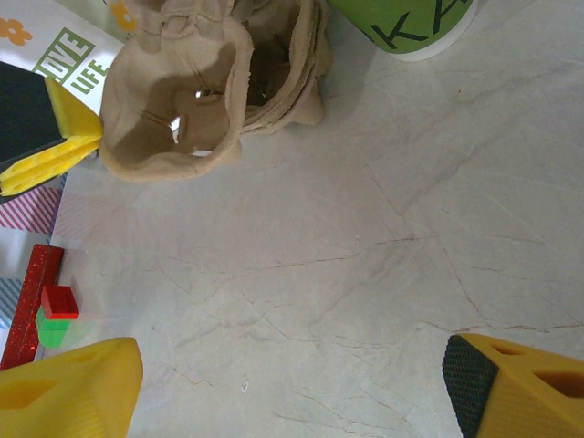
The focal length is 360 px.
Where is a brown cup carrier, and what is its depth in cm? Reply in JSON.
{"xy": [222, 47], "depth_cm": 21.8}
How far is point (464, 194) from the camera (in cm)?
18.9
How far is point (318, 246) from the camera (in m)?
0.244
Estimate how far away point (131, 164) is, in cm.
21.3
